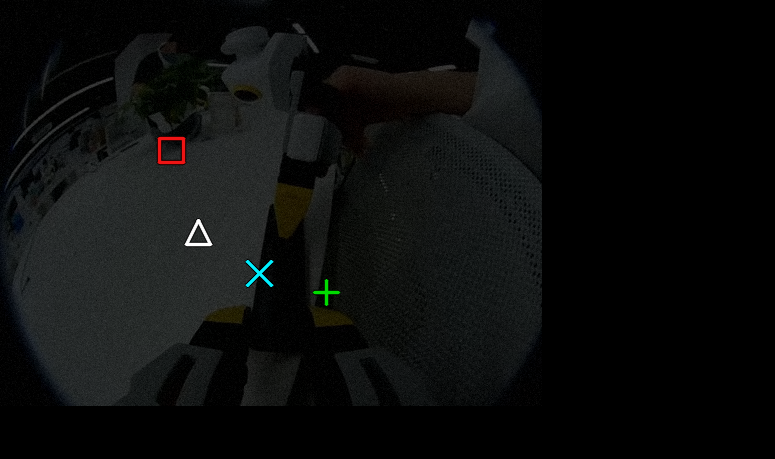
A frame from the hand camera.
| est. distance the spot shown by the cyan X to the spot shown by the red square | 51 centimeters. |
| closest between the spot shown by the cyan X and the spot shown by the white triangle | The spot shown by the cyan X. |
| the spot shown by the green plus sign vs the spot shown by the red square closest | The spot shown by the green plus sign. |
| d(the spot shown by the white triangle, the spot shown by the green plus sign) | 15 centimeters. |
